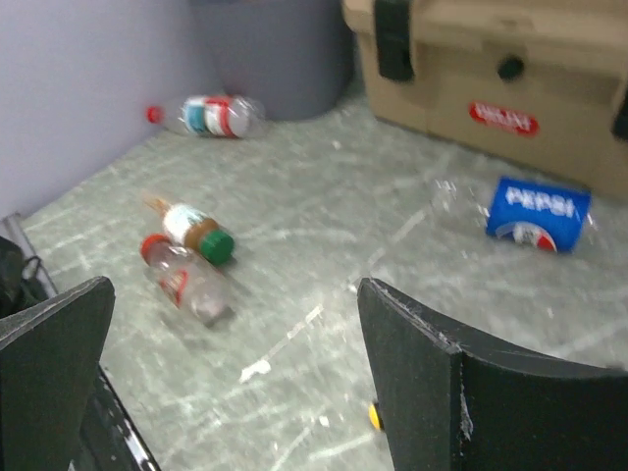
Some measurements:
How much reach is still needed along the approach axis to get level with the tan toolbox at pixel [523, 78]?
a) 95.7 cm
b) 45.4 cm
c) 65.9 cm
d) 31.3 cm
d) 31.3 cm
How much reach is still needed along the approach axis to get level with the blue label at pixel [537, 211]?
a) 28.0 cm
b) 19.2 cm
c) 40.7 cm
b) 19.2 cm
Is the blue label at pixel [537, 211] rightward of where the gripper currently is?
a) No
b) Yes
b) Yes
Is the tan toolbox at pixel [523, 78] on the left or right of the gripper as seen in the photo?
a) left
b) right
b) right
